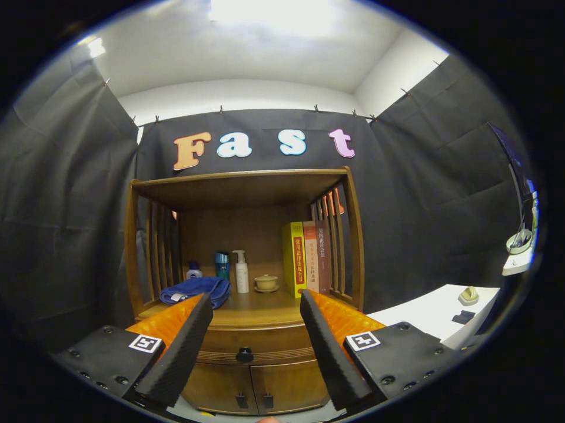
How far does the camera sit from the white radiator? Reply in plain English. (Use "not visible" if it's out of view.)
not visible
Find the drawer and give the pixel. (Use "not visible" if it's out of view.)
(252, 346)
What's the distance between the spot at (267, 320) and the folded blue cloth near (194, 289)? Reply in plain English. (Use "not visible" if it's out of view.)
Approximately 0.246 meters.
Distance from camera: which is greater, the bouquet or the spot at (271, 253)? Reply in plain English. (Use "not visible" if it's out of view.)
not visible
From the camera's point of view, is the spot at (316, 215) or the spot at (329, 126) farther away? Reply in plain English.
The spot at (329, 126).
